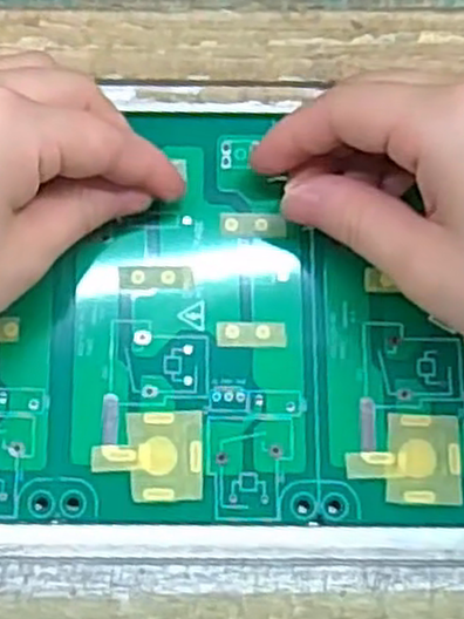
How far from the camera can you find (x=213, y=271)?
1.000 ft

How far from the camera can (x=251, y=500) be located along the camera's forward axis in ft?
0.972

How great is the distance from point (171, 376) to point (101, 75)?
0.105 m

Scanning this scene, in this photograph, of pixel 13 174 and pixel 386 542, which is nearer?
pixel 13 174

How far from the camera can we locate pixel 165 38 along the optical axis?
0.302m

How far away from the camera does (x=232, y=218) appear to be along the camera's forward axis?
30.8 centimetres

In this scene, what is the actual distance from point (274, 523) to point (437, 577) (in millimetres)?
52

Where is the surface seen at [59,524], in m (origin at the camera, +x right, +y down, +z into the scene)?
(-0.056, 0.069, 0.289)

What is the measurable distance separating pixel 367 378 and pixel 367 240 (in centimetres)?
5.7

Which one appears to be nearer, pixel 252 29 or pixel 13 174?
pixel 13 174

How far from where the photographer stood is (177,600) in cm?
27.9

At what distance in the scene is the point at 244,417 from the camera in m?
0.300

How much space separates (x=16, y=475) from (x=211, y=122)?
0.136m

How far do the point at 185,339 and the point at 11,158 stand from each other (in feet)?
0.316

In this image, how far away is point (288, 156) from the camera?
0.280 meters

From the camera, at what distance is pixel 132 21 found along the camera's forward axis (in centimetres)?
30.2

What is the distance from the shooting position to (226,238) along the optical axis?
30.7 cm

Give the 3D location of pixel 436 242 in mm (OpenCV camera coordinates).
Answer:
(56, -19, 251)

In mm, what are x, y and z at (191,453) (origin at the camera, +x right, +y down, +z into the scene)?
(-14, 47, 296)
